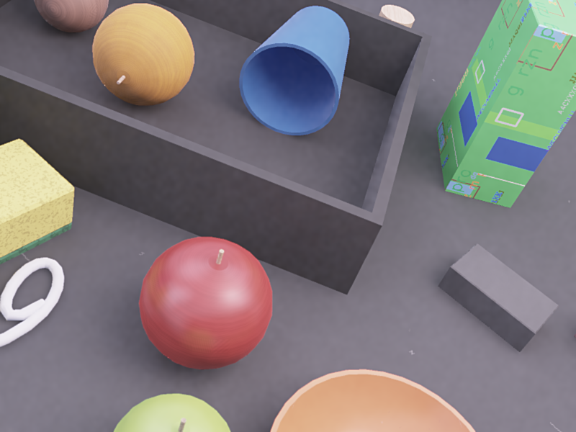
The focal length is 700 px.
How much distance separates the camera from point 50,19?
0.630m

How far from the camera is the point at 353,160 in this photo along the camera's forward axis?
0.635m

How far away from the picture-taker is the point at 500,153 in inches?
23.98

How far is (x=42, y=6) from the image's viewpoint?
2.047ft

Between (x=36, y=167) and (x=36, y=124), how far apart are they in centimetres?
4.2

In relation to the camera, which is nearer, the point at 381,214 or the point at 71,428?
the point at 71,428

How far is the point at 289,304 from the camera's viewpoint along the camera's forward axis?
0.499 metres

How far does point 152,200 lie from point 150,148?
0.154 feet

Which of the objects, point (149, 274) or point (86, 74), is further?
point (86, 74)

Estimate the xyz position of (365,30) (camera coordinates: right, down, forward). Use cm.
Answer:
(7.7, -18.5, 69.7)

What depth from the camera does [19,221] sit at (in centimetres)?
44.5

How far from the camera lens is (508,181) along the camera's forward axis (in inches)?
24.76

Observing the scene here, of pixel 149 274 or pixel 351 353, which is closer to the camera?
pixel 149 274

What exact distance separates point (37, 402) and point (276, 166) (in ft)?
0.928

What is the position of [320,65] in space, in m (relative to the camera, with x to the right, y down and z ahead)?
(0.032, -0.151, 0.700)

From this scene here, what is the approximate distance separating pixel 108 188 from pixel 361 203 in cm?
21.1

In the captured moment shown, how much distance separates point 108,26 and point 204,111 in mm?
114

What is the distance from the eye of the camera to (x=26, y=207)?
17.51 inches

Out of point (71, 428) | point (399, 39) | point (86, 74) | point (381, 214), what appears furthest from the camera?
point (399, 39)

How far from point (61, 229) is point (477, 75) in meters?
0.386

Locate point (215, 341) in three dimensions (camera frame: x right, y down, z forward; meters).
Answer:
(-0.041, 0.071, 0.397)

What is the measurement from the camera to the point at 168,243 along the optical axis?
20.05 inches

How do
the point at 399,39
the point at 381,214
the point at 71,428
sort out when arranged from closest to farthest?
the point at 71,428, the point at 381,214, the point at 399,39
